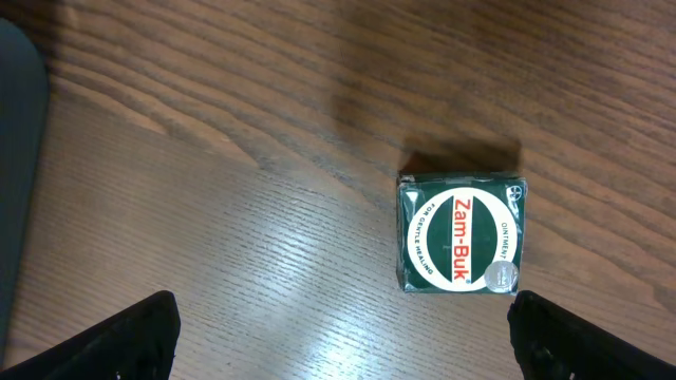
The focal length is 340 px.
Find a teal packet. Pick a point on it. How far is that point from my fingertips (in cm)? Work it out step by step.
Where the fingertips would meet: pixel (337, 311), depth ≈ 9.5 cm
Teal packet: pixel (461, 217), depth ≈ 17.4 cm
Ahead = object depth − fingertip depth = 17.4 − 9.5 = 7.9 cm
Right of the fingertips ≈ 6.2 cm
Down from the fingertips ≈ -2.0 cm
Total distance = √(ahead² + right² + down²) = √(7.9² + 6.2² + (-2.0)²) = 10.2 cm
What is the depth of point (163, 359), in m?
0.091
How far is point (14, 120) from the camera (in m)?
0.191
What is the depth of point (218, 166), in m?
0.209
